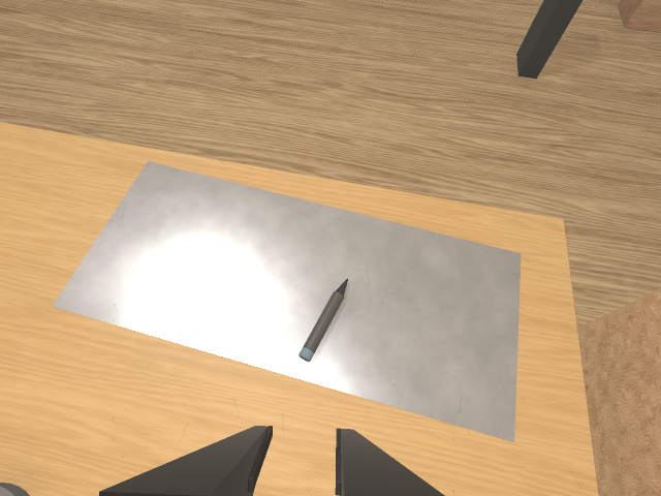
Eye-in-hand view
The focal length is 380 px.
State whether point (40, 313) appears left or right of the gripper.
left

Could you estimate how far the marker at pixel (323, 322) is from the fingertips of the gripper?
10.6 inches

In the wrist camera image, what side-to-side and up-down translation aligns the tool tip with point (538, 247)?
10.1 inches to the right; 2.5 inches up

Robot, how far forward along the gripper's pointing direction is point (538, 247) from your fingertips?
13.5 inches

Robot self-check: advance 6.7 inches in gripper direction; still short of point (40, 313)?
yep

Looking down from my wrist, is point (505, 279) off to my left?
nope

